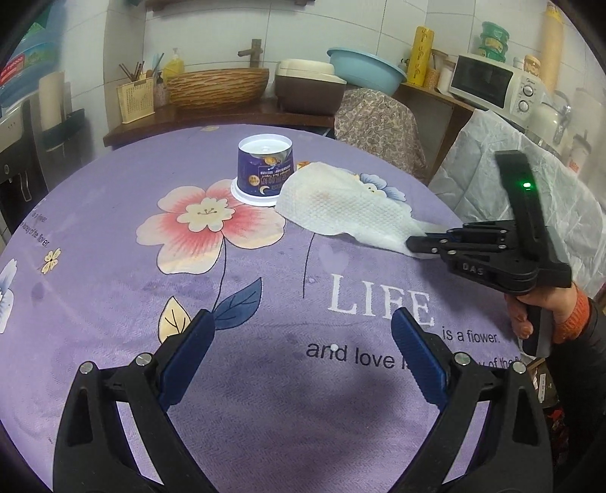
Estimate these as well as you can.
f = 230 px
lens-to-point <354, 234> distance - 23.9 centimetres
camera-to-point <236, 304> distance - 17.2 centimetres
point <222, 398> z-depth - 11.8 centimetres
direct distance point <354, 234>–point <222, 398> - 19.3 centimetres
